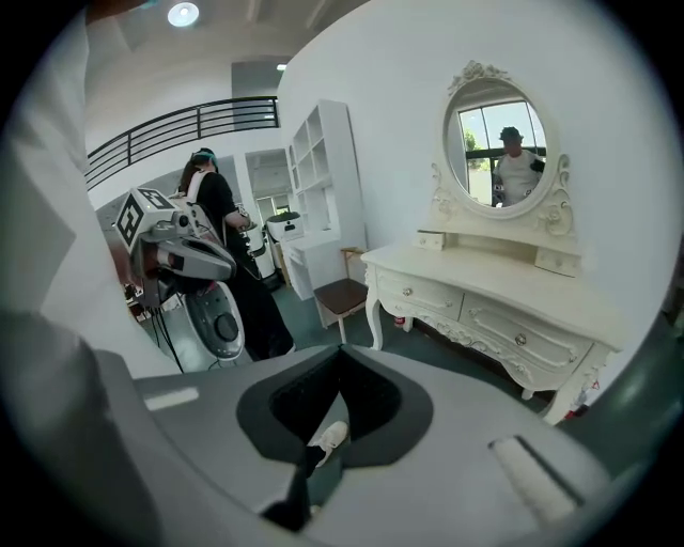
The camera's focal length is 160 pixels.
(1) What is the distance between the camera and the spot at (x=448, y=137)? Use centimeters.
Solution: 57.8 centimetres
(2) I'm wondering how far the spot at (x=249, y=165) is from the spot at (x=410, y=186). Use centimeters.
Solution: 377.5 centimetres
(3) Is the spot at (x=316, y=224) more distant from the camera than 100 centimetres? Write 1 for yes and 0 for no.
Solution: 1
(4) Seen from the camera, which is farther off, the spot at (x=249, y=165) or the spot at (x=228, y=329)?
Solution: the spot at (x=249, y=165)
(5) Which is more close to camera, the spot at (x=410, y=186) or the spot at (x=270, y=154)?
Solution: the spot at (x=410, y=186)
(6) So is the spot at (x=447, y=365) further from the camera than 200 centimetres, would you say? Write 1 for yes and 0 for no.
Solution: 0
